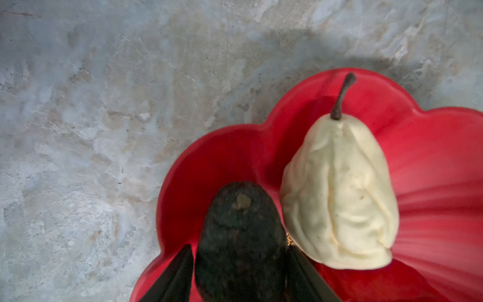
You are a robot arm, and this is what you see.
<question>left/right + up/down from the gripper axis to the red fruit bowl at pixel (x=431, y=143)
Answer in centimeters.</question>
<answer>right 12.0 cm, then up 4.8 cm</answer>
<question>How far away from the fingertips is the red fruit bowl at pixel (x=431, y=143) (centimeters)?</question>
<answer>approx. 13.3 cm</answer>
